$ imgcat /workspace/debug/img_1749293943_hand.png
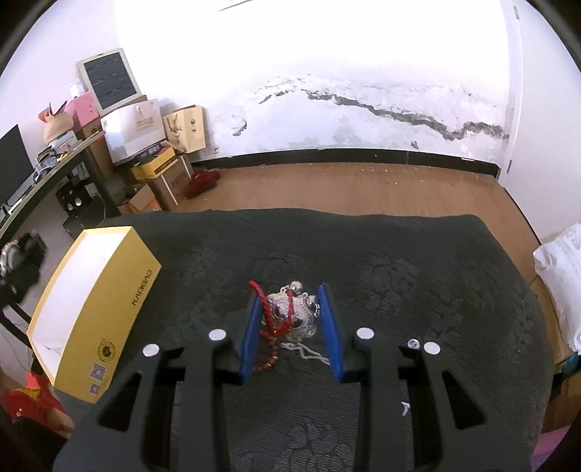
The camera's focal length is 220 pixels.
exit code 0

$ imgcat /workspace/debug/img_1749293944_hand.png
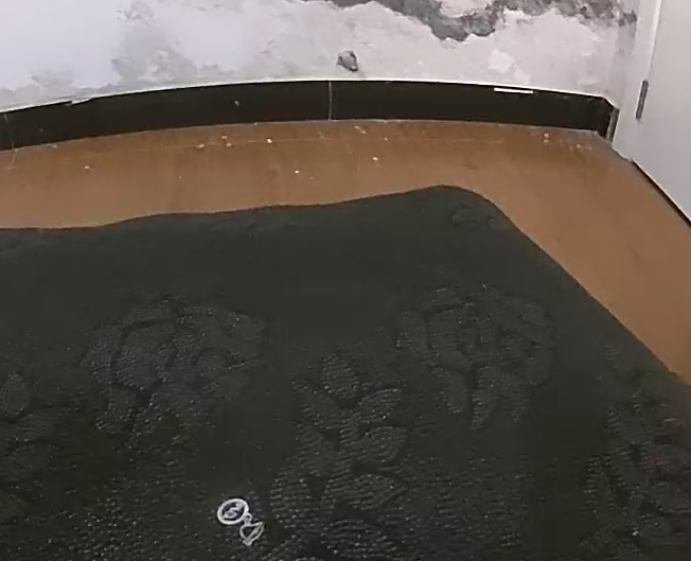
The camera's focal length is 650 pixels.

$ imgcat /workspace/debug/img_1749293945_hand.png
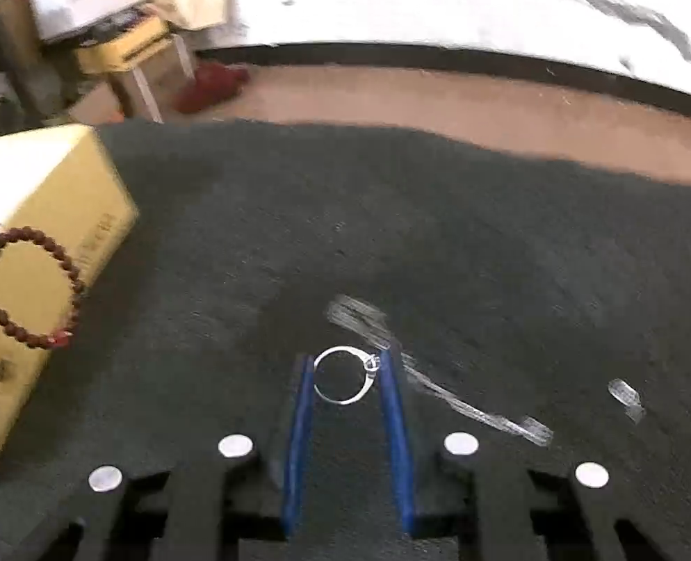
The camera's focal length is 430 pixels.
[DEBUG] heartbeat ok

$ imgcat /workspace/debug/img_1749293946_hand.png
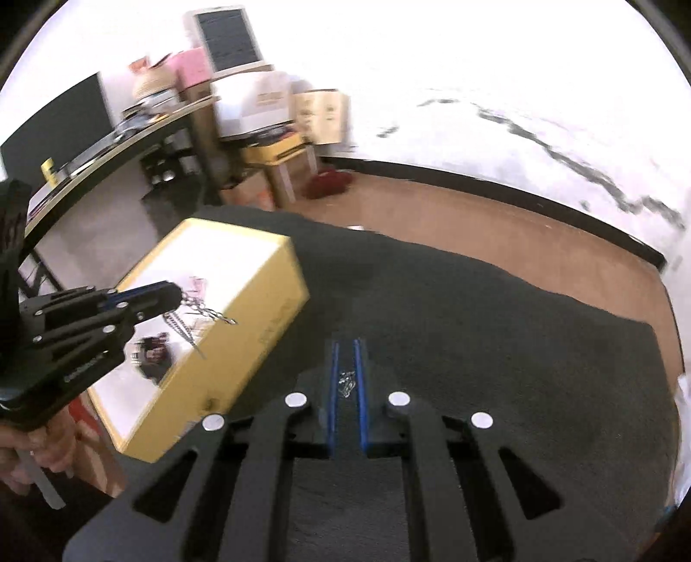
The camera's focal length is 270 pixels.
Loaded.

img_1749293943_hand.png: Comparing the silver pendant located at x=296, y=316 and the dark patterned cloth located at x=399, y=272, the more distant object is the dark patterned cloth.
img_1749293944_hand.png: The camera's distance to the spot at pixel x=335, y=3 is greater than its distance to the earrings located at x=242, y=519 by 122.0 cm.
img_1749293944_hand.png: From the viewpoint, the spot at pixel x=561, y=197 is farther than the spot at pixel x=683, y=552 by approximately 120.1 cm.
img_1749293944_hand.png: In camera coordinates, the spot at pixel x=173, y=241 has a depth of 40.5 cm.
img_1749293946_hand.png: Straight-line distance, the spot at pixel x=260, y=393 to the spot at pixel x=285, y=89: 159.3 cm.
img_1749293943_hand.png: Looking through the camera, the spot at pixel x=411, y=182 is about 121.8 cm away.
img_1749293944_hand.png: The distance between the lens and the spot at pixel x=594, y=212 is 143.3 cm.
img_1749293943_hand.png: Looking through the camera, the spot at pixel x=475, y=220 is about 33.9 cm away.
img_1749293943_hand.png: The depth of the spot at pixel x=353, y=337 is 7.6 cm.
